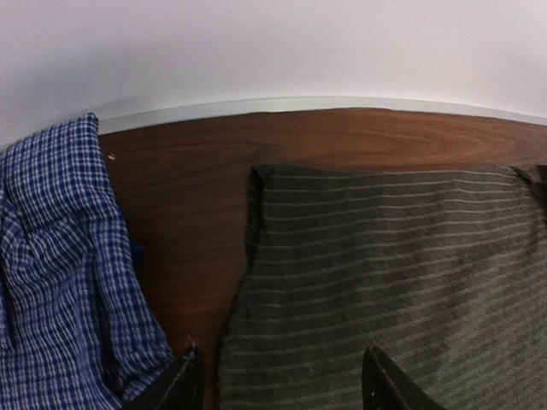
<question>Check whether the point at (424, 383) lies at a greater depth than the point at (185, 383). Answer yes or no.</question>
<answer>yes</answer>
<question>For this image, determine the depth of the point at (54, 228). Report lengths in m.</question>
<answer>0.122 m.</answer>
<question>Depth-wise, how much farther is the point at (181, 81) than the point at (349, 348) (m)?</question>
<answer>0.056 m more distance.</answer>
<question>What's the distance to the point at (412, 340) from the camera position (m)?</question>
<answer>The point at (412, 340) sits about 0.207 m away.</answer>
